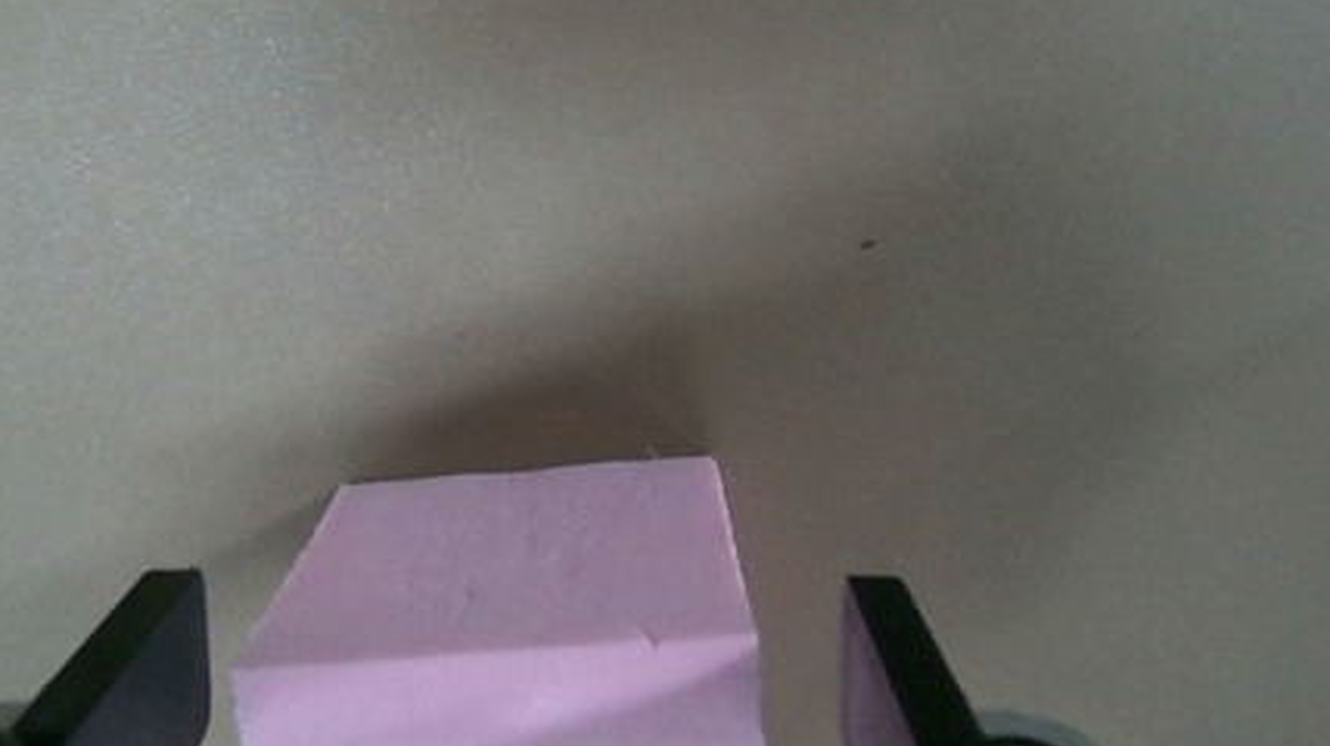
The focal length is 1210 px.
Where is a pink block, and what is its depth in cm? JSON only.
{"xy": [501, 669], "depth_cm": 14.1}
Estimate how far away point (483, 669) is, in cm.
14.1
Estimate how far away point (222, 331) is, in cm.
19.9
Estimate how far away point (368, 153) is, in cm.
19.5
